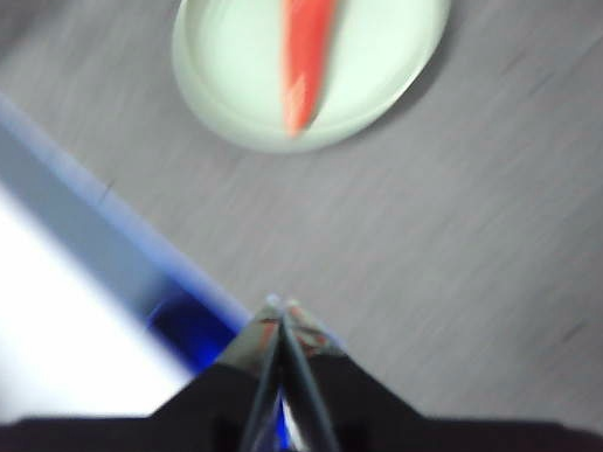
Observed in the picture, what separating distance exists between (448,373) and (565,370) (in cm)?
6.8

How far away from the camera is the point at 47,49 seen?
0.452 meters

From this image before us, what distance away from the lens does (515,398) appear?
12.99 inches

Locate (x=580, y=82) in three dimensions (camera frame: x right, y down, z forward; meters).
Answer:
(0.191, -0.099, 0.368)

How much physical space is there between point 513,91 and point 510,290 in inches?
5.52

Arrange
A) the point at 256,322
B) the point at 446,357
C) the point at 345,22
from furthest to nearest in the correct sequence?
1. the point at 345,22
2. the point at 446,357
3. the point at 256,322

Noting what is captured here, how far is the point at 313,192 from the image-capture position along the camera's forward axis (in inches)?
15.09

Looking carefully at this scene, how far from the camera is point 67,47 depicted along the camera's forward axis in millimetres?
450

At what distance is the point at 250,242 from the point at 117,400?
0.150 metres

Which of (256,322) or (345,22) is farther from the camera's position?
(345,22)

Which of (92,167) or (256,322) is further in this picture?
(92,167)

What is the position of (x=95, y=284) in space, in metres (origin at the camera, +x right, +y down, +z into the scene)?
(-0.161, 0.046, 0.409)

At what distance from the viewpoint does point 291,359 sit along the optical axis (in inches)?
4.19

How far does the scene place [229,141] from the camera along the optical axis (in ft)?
1.324

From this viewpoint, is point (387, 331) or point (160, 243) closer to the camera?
point (387, 331)

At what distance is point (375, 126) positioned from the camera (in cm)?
38.8

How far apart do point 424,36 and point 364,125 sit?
0.251 ft

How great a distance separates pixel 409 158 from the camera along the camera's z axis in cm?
37.8

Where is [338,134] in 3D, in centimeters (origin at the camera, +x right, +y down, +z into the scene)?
(2.7, -6.7, 38.5)

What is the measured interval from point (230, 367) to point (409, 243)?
28.2 centimetres

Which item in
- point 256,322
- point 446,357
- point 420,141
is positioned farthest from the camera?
point 420,141

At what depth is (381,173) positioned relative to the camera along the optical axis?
0.378m

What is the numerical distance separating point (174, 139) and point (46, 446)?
377 millimetres
